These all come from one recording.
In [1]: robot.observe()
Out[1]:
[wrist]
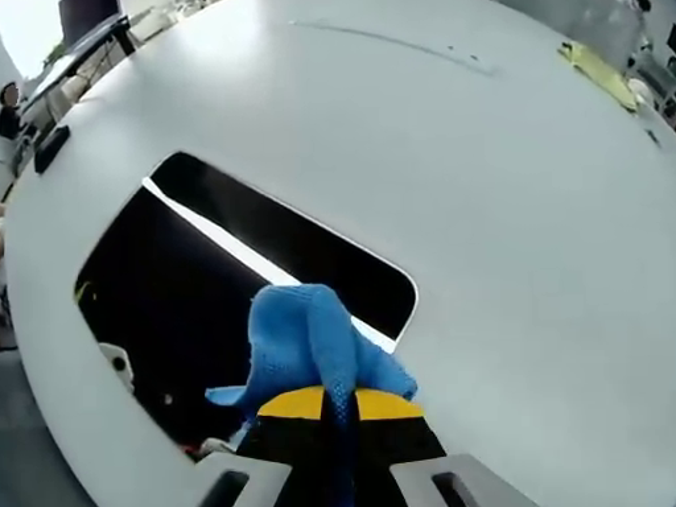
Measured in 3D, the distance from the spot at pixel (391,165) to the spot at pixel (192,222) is 14.3 centimeters.
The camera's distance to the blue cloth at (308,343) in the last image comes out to 11.5 centimeters.
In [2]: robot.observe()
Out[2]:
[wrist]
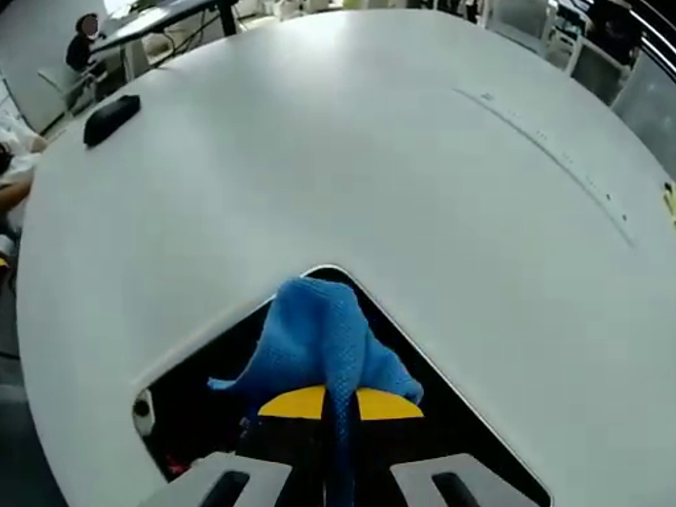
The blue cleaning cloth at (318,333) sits 11.7 centimeters from the camera.
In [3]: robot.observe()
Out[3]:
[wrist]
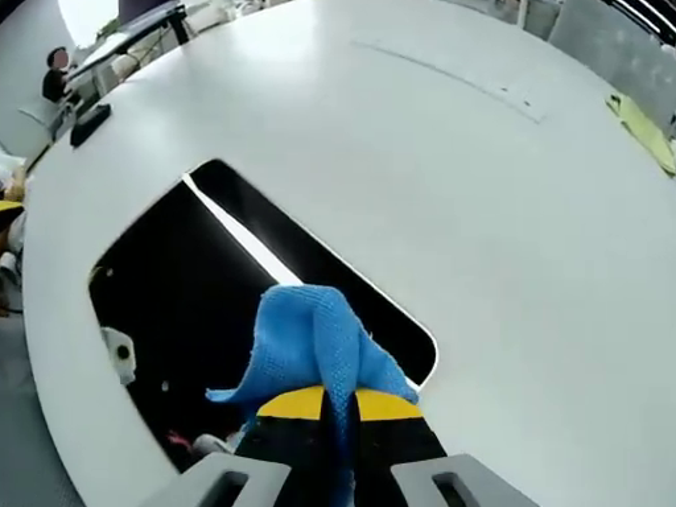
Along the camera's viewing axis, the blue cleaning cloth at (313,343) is 11.8 centimeters out.
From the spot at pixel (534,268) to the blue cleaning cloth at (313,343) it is 15.2 centimeters.
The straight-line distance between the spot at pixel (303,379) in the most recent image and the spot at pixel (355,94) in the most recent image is 26.3 centimeters.
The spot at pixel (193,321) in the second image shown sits 14.7 centimeters from the camera.
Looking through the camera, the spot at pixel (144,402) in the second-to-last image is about 11.6 centimeters away.
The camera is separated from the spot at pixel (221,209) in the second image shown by 18.7 centimeters.
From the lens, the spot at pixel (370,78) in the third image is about 27.0 centimeters away.
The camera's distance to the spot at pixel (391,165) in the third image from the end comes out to 18.6 centimeters.
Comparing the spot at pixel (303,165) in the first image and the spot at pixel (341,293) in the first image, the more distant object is the spot at pixel (303,165) in the first image.
